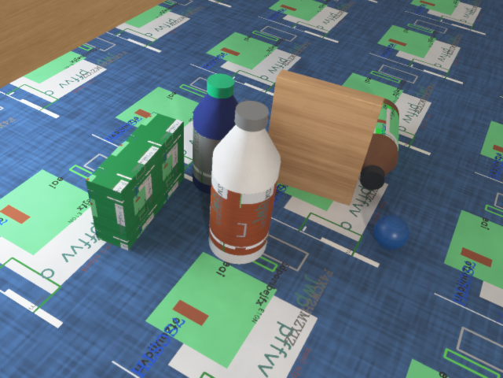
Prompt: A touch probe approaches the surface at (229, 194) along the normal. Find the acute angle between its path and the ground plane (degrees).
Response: 0

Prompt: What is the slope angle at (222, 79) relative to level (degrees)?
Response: 0

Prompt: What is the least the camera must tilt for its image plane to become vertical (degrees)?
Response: 43

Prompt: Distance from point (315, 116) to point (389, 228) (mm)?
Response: 151

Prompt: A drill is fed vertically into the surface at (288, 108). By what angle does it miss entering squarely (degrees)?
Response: 90

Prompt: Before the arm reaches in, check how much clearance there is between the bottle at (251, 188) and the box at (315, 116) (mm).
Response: 81

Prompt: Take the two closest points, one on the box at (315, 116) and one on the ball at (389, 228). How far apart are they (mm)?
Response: 49

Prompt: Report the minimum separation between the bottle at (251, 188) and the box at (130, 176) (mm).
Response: 70

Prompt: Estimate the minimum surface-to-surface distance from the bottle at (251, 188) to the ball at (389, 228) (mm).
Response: 124

